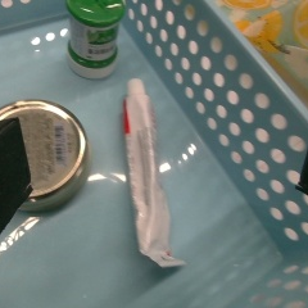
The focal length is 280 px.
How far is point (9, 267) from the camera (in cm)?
16.1
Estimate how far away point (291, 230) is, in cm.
17.2
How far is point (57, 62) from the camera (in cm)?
22.7
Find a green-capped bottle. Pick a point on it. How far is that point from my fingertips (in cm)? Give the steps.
Where the fingertips would meet: at (158, 142), depth ≈ 10.8 cm
Green-capped bottle: at (94, 35), depth ≈ 18.8 cm
Forward = object depth − fingertip depth = 18.8 − 10.8 = 8.0 cm
Right of the fingertips ≈ -4.0 cm
Down from the fingertips ≈ -7.6 cm
Distance = √(forward² + right² + down²) = √(8.0² + (-4.0)² + (-7.6)²) = 11.7 cm
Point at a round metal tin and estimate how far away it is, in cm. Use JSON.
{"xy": [49, 150], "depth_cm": 16.9}
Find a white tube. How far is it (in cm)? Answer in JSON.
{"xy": [147, 186], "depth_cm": 17.3}
